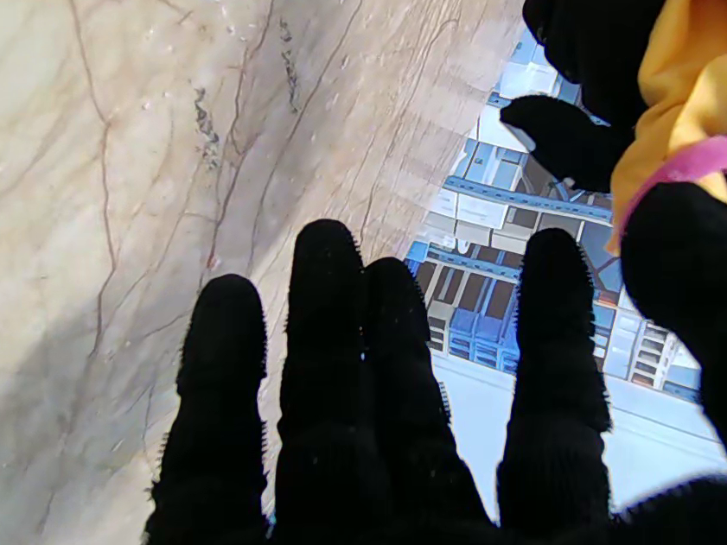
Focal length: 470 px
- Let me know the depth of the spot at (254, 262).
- 10.0 inches
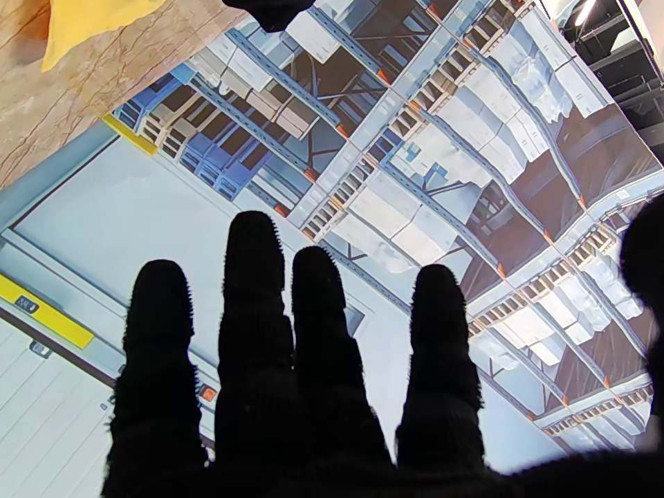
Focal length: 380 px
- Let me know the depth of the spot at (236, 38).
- 21.3 inches
